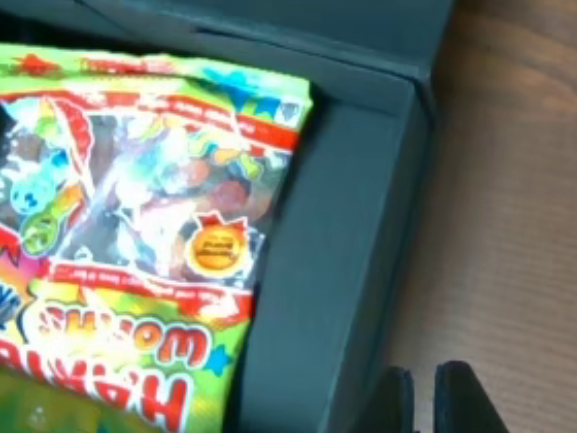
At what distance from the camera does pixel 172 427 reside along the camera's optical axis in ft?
0.971

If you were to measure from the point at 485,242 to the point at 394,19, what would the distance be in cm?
10.7

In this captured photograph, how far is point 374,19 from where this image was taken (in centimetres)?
21.3

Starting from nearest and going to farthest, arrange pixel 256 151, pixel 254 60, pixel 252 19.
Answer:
pixel 252 19 < pixel 254 60 < pixel 256 151

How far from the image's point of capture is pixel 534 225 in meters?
0.266

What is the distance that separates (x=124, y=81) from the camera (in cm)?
28.7

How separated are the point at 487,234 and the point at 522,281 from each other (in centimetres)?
2.4

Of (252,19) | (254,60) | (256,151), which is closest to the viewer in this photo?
(252,19)

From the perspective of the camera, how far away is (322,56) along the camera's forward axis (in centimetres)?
21.4

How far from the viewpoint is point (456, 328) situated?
0.274m

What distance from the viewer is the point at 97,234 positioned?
11.83 inches

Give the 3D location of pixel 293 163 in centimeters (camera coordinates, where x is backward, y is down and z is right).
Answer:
(-29.2, -2.3, 0.3)

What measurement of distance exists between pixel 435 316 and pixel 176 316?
0.109 m

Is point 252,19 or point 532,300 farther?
point 532,300

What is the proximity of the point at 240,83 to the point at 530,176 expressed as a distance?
0.126 metres

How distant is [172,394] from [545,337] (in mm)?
156

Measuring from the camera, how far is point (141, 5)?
0.751 ft

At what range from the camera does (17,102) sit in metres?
0.307

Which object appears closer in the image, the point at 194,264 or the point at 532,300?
the point at 532,300

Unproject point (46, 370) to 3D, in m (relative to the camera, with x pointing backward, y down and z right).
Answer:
(-0.308, 0.064, -0.099)

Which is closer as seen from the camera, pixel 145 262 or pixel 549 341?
pixel 549 341

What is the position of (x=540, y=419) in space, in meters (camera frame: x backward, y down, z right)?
(-0.265, 0.083, 0.103)

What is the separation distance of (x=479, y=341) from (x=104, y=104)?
18.4 centimetres
